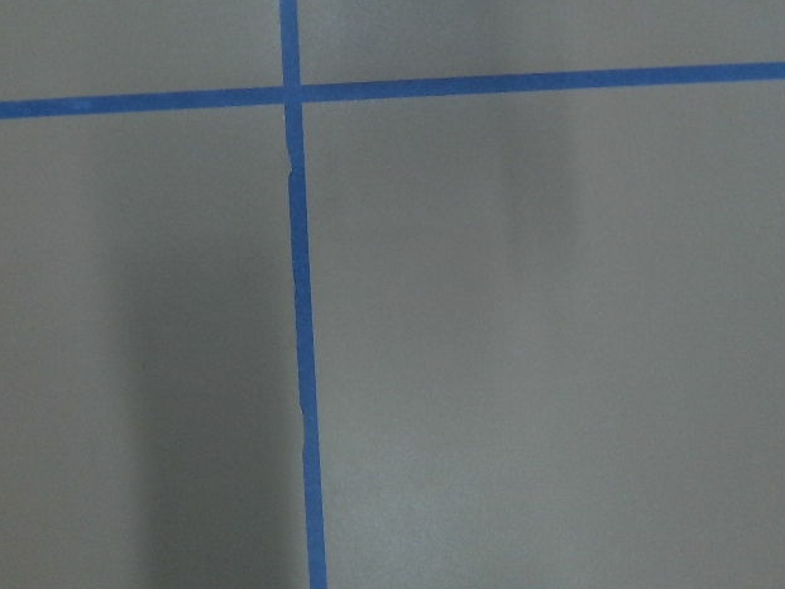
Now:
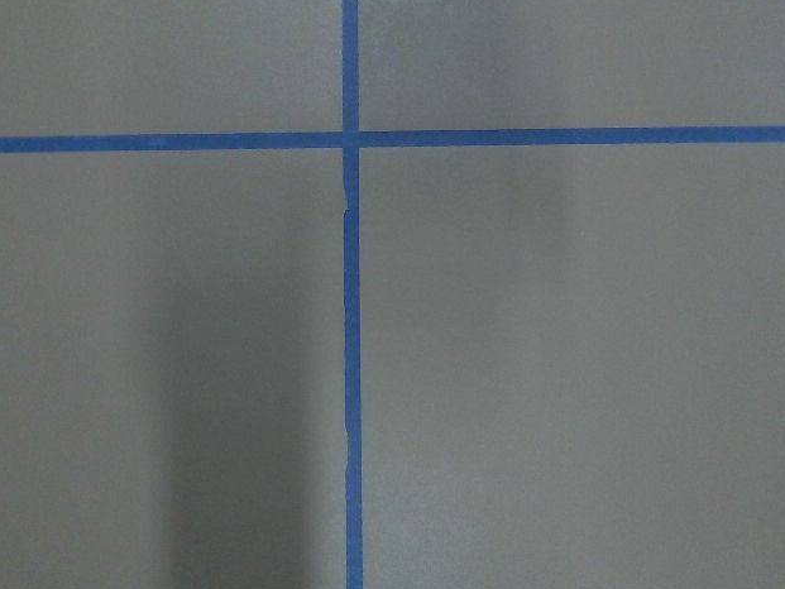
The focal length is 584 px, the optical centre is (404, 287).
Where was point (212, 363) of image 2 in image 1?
[154, 342]
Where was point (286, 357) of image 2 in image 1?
[233, 333]
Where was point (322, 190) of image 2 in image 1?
[264, 151]
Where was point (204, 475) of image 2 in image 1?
[151, 462]
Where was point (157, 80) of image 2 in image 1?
[78, 36]
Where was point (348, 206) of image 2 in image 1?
[293, 168]
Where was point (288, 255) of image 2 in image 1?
[230, 224]
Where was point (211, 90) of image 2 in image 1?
[137, 45]
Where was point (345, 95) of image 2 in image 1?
[285, 45]
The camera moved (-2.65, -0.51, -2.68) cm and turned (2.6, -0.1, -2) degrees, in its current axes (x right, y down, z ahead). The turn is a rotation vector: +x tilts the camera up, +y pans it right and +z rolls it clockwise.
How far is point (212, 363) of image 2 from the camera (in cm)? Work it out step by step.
Same point in image 1: (154, 342)
Lens distortion: small
Without the rotation = (154, 342) rotated by (-2.6, 0.1, 2) degrees = (152, 360)
Disparity in x = 152 - 212 = -60 px
Pixels from centre = 152 - 404 = -252 px
Depth = (focal length * move right - pixels from centre * move ahead) / disparity = (584 * (-2.65) - (-252) * (-2.68)) / (-60) = (-1547.6 - 675.36) / (-60) = -2222.96 / (-60) = 37.0 cm
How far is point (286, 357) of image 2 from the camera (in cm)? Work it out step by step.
Same point in image 1: (233, 333)
Lens distortion: small
Without the rotation = (233, 333) rotated by (-2.6, 0.1, 2) degrees = (231, 354)
Disparity in x = 231 - 286 = -55 px
Pixels from centre = 231 - 404 = -173 px
Depth = (focal length * move right - pixels from centre * move ahead) / disparity = (584 * (-2.65) - (-173) * (-2.68)) / (-55) = (-1547.6 - 463.64) / (-55) = -2011.24 / (-55) = 36.6 cm
